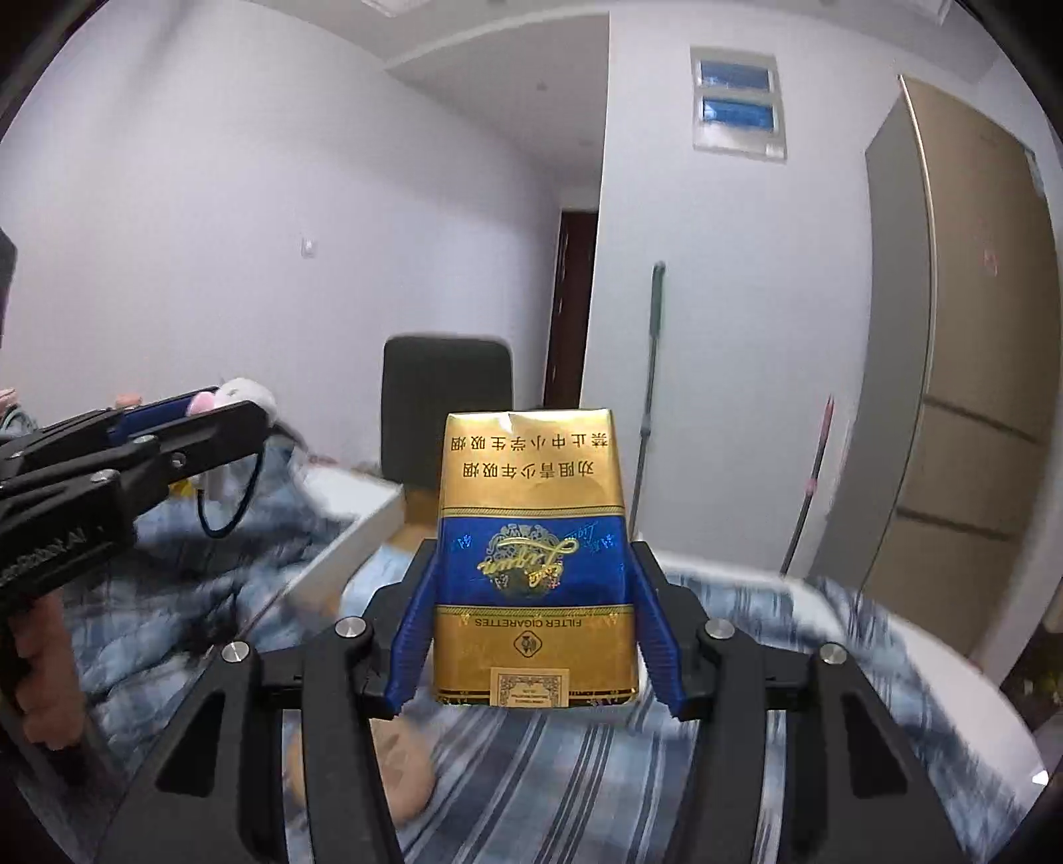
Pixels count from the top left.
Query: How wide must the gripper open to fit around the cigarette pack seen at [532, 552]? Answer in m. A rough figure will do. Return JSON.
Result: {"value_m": 0.05}
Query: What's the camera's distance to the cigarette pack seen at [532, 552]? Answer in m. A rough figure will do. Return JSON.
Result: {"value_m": 0.11}
